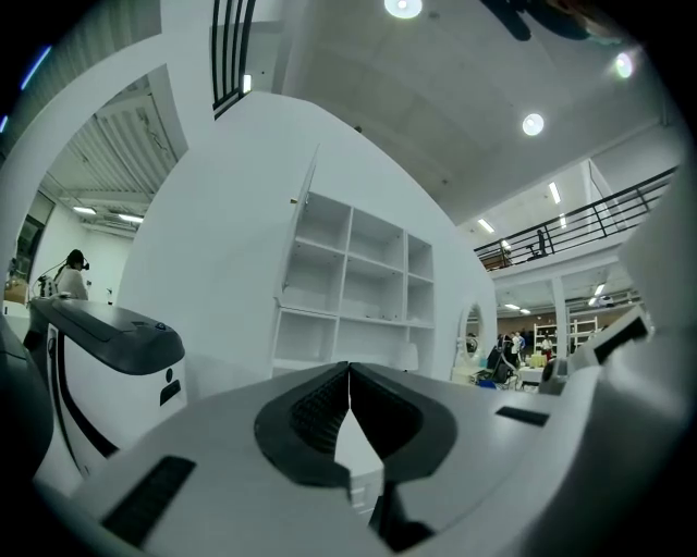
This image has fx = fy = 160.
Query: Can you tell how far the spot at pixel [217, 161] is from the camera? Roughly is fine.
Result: 0.9 meters
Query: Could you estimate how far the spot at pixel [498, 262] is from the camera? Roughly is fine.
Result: 3.5 meters
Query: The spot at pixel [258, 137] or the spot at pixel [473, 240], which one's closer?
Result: the spot at pixel [258, 137]
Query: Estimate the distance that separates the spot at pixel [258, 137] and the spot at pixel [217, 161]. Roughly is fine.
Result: 0.4 meters
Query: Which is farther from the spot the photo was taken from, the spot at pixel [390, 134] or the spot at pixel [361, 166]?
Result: the spot at pixel [390, 134]
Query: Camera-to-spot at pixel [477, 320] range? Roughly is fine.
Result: 1.7 meters
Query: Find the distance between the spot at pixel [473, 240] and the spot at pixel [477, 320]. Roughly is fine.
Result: 5.4 meters
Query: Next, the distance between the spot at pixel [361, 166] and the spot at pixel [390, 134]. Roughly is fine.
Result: 3.7 meters
